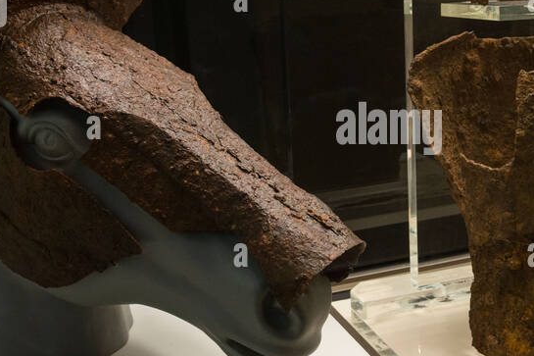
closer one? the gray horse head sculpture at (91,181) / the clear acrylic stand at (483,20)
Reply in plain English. In the comparison between the gray horse head sculpture at (91,181) and the clear acrylic stand at (483,20), the closer to the camera is the gray horse head sculpture.
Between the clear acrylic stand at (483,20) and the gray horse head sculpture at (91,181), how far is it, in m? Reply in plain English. From the gray horse head sculpture at (91,181) to the clear acrylic stand at (483,20) it is 0.72 m.
